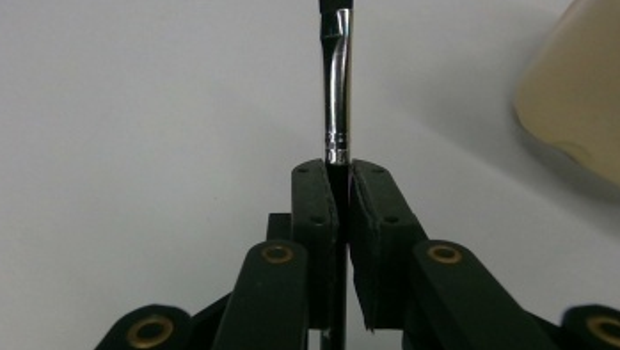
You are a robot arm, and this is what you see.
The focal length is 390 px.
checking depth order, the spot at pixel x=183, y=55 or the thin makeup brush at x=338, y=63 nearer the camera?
thin makeup brush at x=338, y=63
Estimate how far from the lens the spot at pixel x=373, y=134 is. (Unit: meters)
0.18
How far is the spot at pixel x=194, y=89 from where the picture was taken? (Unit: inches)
8
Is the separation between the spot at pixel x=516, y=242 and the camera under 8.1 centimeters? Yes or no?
No.
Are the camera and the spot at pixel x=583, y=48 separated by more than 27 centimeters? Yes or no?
No.
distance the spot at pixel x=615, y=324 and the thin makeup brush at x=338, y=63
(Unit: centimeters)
7
